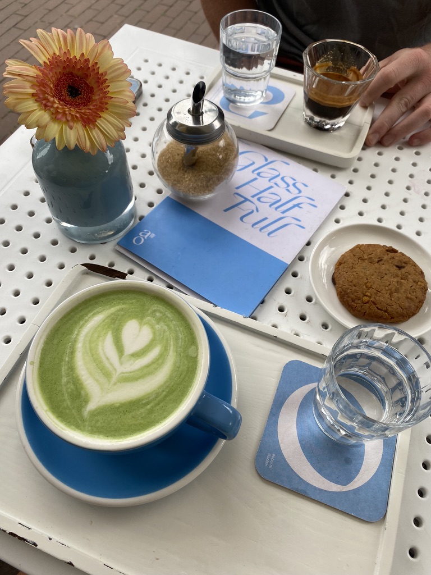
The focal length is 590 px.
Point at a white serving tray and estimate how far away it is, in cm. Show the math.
Location: (303, 133)
Opposite edges: (207, 90), (362, 145)
Apparent size = √((362 - 207)² + (145 - 90)²) = 164 px
True size ≈ 16.2 cm
Depth = focal length × true size / apparent size = 590 × 16.2 / 164 = 58.3 cm
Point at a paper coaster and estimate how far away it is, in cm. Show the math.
Location: (321, 454)
Opposite edges: (272, 404), (383, 516)
Apparent size = √((383 - 272)² + (516 - 404)²) = 158 px
True size ≈ 10.7 cm
Depth = focal length × true size / apparent size = 590 × 10.7 / 158 = 40.0 cm
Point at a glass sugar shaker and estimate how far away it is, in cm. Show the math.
Location: (195, 148)
Opposite edges: (193, 199), (199, 81)
Apparent size = √((199 - 193)² + (199 - 81)²) = 118 px
True size ≈ 10.2 cm
Depth = focal length × true size / apparent size = 590 × 10.2 / 118 = 51.0 cm
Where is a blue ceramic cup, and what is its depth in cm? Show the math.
Location: (123, 369)
Opposite edges: (28, 351), (237, 411)
Apparent size = √((237 - 28)² + (411 - 351)²) = 217 px
True size ≈ 13.9 cm
Depth = focal length × true size / apparent size = 590 × 13.9 / 217 = 37.8 cm
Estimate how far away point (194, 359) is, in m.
0.383
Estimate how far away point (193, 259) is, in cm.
49.9
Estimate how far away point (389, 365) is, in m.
0.429
